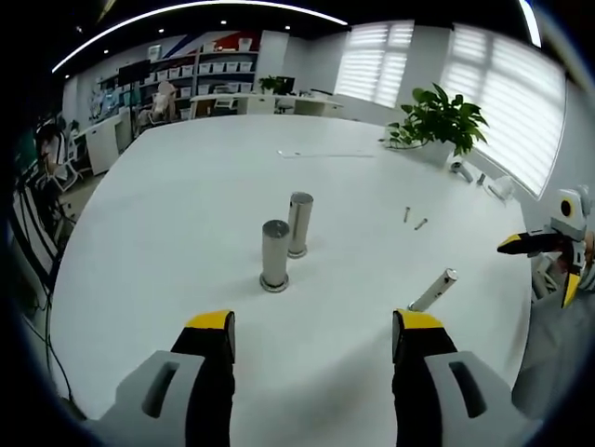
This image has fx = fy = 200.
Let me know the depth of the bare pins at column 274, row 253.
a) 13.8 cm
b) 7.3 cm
a) 13.8 cm
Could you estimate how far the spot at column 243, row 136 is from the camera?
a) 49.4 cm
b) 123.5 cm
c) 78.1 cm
a) 49.4 cm
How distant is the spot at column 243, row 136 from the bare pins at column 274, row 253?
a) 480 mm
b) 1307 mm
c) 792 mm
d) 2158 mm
a) 480 mm
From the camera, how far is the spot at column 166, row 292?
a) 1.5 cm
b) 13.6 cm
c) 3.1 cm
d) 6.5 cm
b) 13.6 cm
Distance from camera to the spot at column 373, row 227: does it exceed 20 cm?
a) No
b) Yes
b) Yes
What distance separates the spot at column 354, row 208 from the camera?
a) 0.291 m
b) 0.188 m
a) 0.291 m
